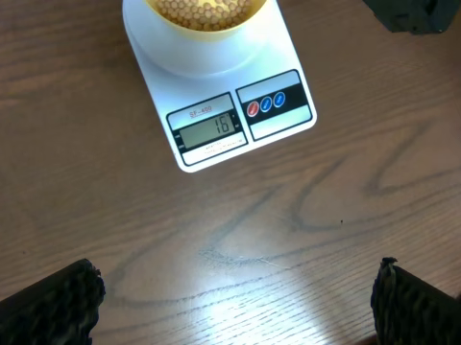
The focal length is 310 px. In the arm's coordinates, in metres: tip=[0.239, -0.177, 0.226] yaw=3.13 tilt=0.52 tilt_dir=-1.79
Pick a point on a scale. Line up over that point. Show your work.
Scale: pixel (226, 82)
Going straight down, the gripper lands at: (213, 216)
Gap right in the image: about 0.009 m
Gap up in the image: about 0.134 m
Image right, in the arm's axes = (cos(yaw), sin(yaw)) = (cos(3.13), sin(3.13)) = (-1.000, 0.012)
Image up, in the arm's axes = (-sin(yaw), cos(yaw)) = (-0.012, -1.000)
Move = gap right * image right + gap up * image up = 0.009 * (-1.000, 0.012) + 0.134 * (-0.012, -1.000) = (-0.011, -0.134) m
New position = tip + move = (0.239, -0.177) + (-0.011, -0.134) = (0.228, -0.311) m
Distance to move = sqrt((-0.011)^2 + (-0.134)^2) = 0.134 m
Already lined up (within 0.02 m)? 0.134 >= 0.02, so no
